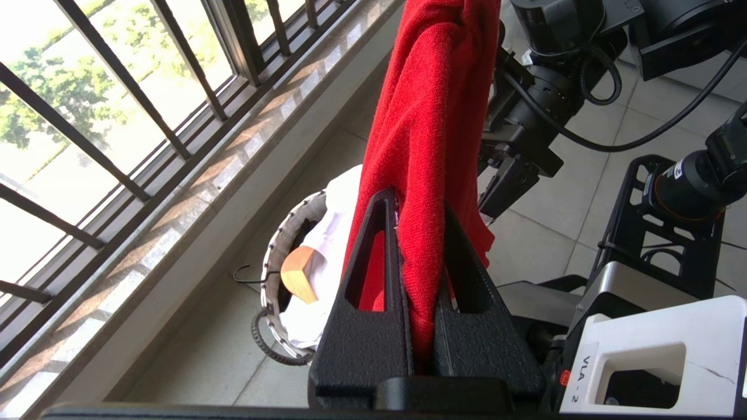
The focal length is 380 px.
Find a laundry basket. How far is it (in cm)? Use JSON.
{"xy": [310, 210], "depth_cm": 84.1}
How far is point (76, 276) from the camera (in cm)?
76.0
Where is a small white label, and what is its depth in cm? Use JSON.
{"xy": [576, 389], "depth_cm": 47.5}
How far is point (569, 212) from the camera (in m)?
1.169
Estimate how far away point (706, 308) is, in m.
0.335
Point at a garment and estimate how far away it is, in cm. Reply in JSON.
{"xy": [304, 317], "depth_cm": 72.4}
